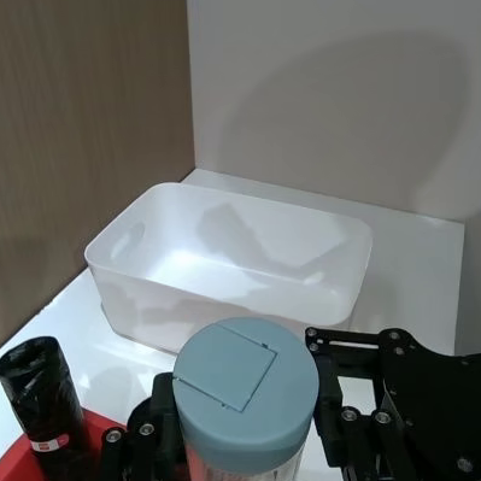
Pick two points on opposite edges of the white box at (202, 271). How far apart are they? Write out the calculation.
Physical size: about 33.5 cm
Endpoints: (85, 248), (354, 302)
Size in the image = sqrt((354 - 85)^2 + (302 - 248)^2) = 274 px
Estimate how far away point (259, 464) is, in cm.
15.8
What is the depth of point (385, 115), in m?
0.738
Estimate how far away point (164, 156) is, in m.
0.834
